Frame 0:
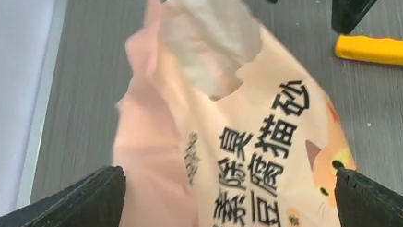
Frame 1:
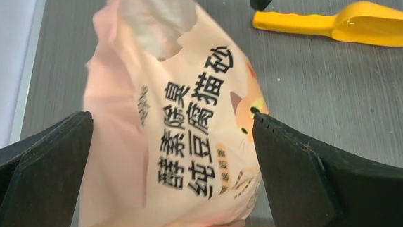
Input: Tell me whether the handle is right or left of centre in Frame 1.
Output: Right
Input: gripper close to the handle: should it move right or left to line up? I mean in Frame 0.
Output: Right
